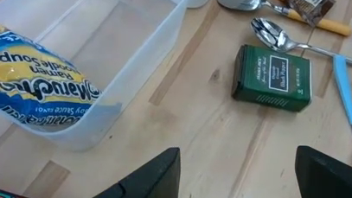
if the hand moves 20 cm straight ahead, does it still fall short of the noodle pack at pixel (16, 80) No
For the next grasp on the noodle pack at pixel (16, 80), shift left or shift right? Left
